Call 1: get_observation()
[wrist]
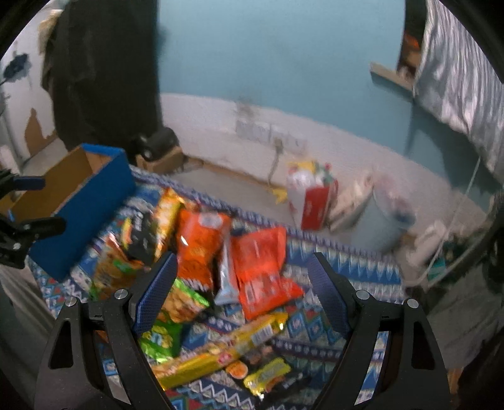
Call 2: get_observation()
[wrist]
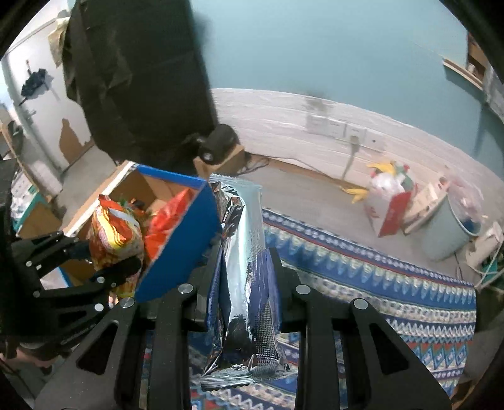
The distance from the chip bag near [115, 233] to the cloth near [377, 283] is 0.377 m.
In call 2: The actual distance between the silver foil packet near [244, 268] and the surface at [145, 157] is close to 0.803 m.
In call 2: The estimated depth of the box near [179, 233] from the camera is 0.273 m.
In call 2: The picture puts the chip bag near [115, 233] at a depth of 0.123 m.
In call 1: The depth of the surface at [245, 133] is 0.885 m.
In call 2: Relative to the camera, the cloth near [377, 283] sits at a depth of 0.259 m.
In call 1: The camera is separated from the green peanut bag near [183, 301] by 0.227 m.
